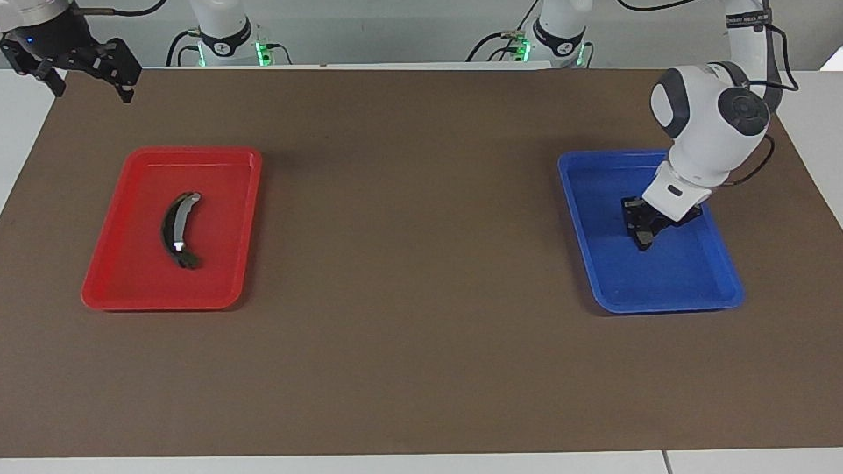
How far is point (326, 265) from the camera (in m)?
0.956
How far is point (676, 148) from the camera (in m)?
0.808
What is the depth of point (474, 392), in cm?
83.9
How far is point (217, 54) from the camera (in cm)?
130.8
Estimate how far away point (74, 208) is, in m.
1.014
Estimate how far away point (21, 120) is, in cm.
113.2
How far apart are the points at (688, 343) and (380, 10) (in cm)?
140.3
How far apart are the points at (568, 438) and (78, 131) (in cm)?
108.4
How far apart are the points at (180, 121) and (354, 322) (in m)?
0.582
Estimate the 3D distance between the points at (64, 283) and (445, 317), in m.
0.657
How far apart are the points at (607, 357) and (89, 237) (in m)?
0.919
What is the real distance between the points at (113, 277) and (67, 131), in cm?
37.9
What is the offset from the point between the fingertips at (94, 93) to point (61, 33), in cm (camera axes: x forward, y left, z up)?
-13.6, -4.0, 4.6
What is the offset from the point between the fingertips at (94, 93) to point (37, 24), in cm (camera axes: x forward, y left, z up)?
-15.0, -2.3, 5.2
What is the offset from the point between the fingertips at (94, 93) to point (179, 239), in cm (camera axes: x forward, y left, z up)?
22.7, -2.4, -22.6
